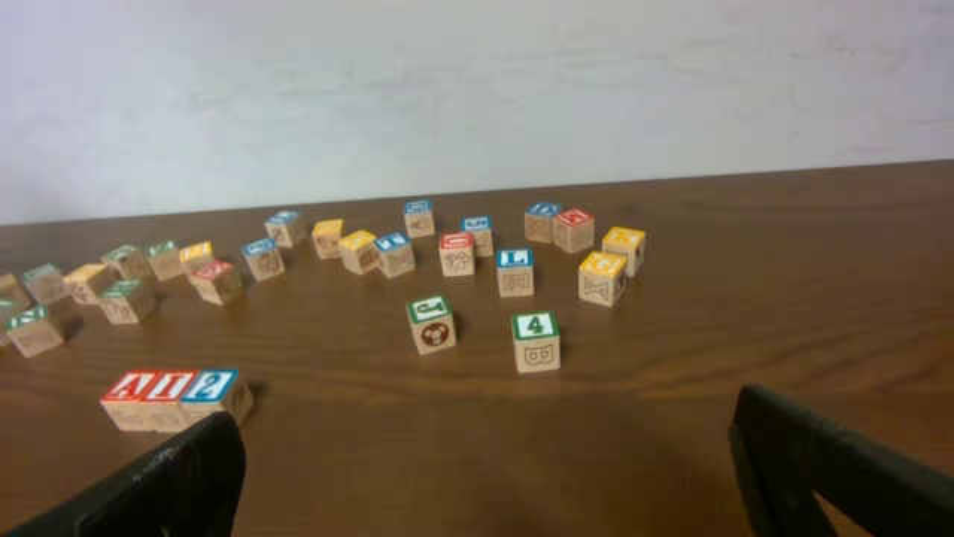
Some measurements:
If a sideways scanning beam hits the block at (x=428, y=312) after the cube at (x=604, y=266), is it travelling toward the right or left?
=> left
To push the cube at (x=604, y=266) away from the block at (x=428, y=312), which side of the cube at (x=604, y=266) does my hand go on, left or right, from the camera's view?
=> left
